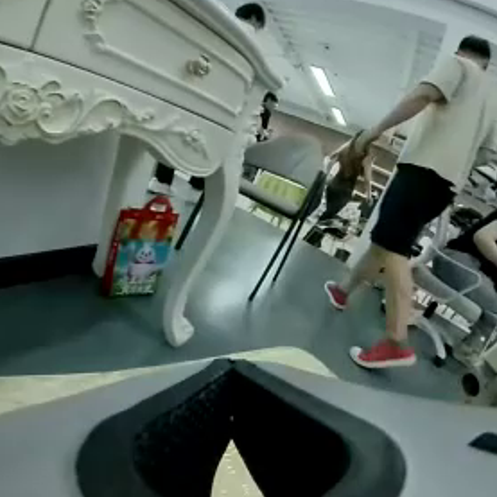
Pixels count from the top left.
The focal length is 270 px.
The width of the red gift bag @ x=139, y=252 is 18.8 cm.
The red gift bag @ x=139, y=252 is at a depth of 81.2 cm.
